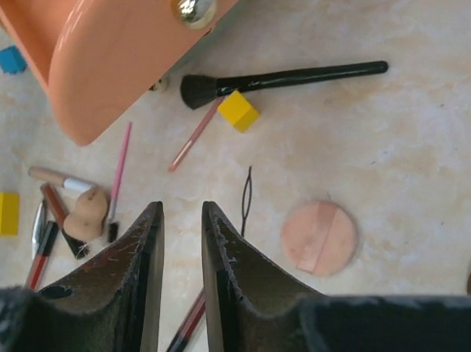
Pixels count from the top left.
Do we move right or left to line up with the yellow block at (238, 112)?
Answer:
Right, I think.
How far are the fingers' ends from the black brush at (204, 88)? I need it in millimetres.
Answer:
276 mm away.
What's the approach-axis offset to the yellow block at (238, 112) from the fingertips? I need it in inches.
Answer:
7.5 in or so.
